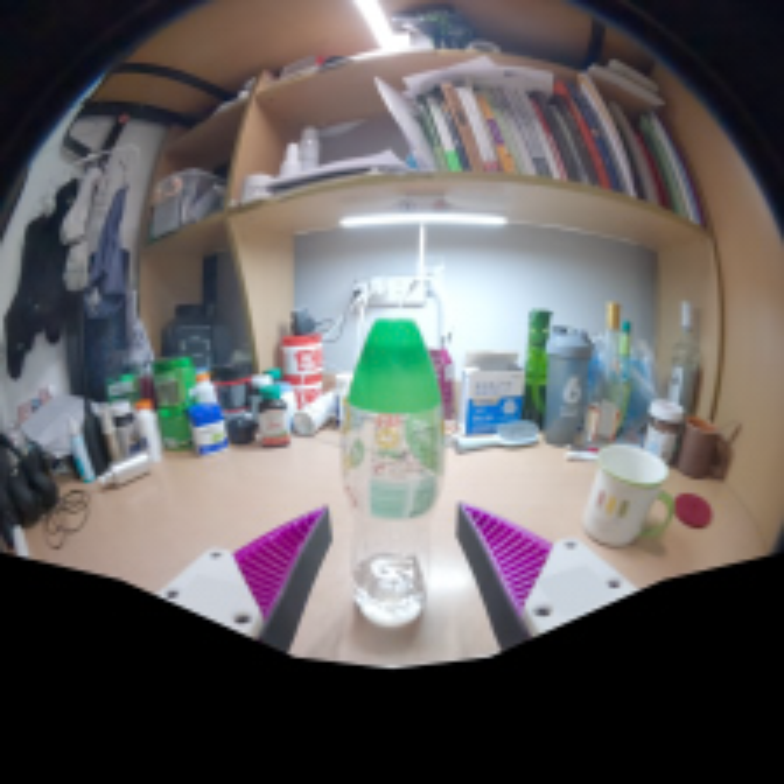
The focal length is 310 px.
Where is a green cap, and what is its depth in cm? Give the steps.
Position in the image: (393, 372)
Edges: (393, 320), (393, 411)
Apparent size = 411 - 320 = 91 px
Real size ≈ 4.9 cm
Distance = focal length * real size / apparent size = 310 * 4.9 / 91 = 16.7 cm
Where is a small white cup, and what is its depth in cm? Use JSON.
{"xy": [628, 484], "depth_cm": 22.6}
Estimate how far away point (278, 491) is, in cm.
38.8
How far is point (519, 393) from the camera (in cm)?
57.3
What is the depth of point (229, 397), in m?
0.581
